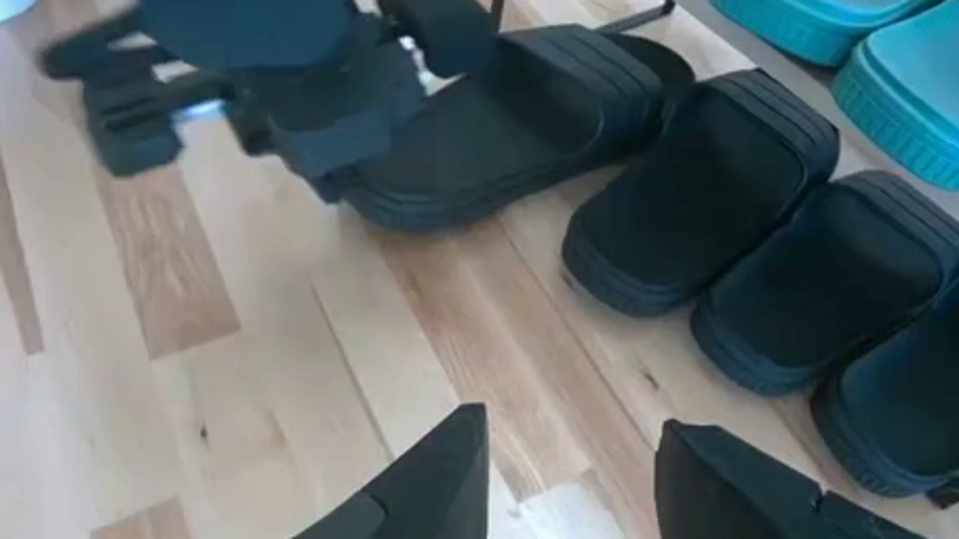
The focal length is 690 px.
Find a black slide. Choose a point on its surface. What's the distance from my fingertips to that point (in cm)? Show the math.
Where the fingertips would meet: pixel (574, 427), depth: about 10.9 cm
Black slide: pixel (698, 201), depth: about 41.7 cm
Forward = object depth - fingertip depth = 41.7 - 10.9 = 30.8 cm
Right of the fingertips: about 10.6 cm
Down from the fingertips: about -8.5 cm
Straight-line distance = sqrt(forward^2 + right^2 + down^2) = sqrt(30.8^2 + 10.6^2 + (-8.5)^2) = 33.7 cm
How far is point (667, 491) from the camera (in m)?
0.095
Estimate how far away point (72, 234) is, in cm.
38.0
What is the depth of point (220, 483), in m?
0.317
